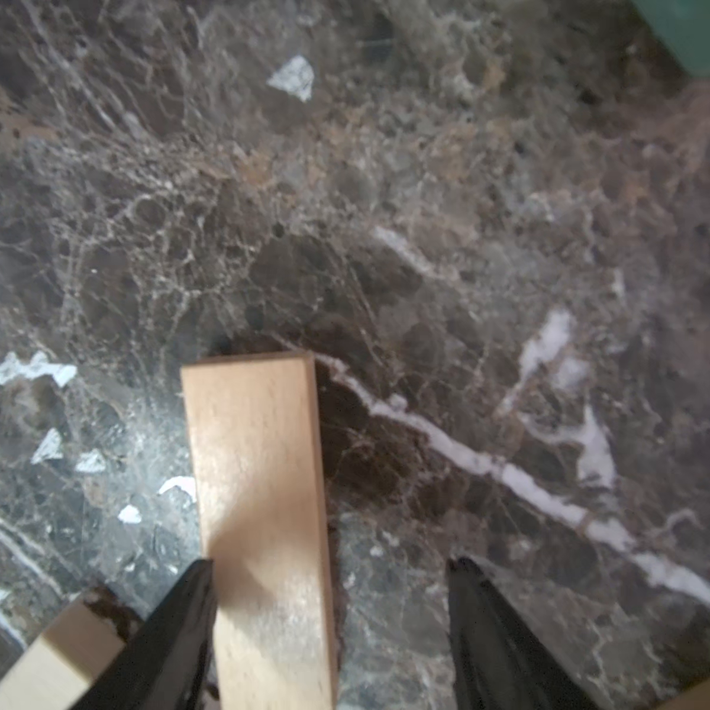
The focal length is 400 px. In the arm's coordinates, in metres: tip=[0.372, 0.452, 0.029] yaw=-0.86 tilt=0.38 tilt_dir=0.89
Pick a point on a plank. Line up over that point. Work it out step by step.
Plank: pixel (249, 397)
Spot straight below the gripper: (332, 583)
Error right in the picture ≈ -0.019 m
Error up in the picture ≈ 0.042 m
Picture right, in the arm's axes = (cos(yaw), sin(yaw)) = (cos(-0.86), sin(-0.86)) = (0.652, -0.758)
Picture up, in the arm's axes = (-sin(yaw), cos(yaw)) = (0.758, 0.652)
Move = error right × picture right + error up × picture up = -0.019 × (0.652, -0.758) + 0.042 × (0.758, 0.652) = (0.019, 0.042) m
New position = tip + move = (0.372, 0.452) + (0.019, 0.042) = (0.391, 0.494) m
Length of the move = √(0.019² + 0.042²) = 0.046 m
Lined up already (within 0.02 m)? 0.046 ≥ 0.02, so no
